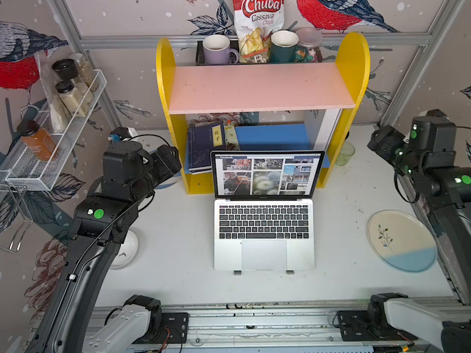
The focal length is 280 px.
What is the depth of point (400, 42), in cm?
95.9
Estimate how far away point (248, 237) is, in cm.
84.2
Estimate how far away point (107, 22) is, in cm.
90.4
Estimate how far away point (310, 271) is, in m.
0.84
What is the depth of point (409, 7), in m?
0.89
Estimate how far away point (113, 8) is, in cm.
89.1
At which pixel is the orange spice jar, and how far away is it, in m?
(36, 138), 0.664 m
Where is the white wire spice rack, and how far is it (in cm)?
(34, 166), 71.1 cm
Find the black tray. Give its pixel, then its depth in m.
(240, 63), 0.886 m
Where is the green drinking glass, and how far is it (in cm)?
(341, 159), 108.2 cm
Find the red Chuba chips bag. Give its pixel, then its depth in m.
(258, 3), 0.793 m
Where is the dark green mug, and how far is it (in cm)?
(284, 42), 85.9 cm
